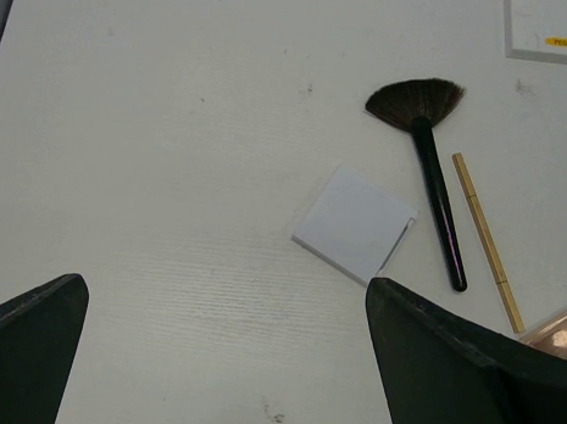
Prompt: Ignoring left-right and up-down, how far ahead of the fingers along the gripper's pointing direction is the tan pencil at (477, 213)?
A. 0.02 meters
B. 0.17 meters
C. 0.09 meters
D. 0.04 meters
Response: B

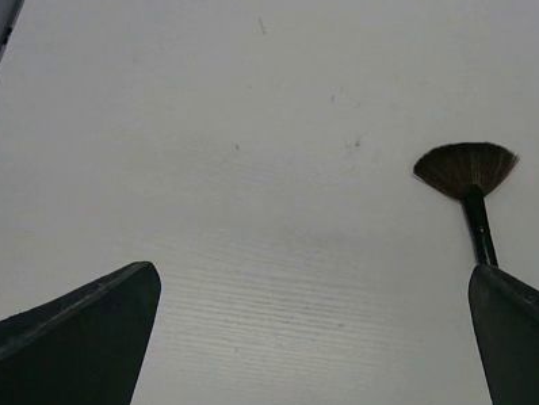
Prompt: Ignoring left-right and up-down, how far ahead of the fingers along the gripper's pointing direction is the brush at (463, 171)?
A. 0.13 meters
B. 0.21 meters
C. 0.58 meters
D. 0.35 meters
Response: B

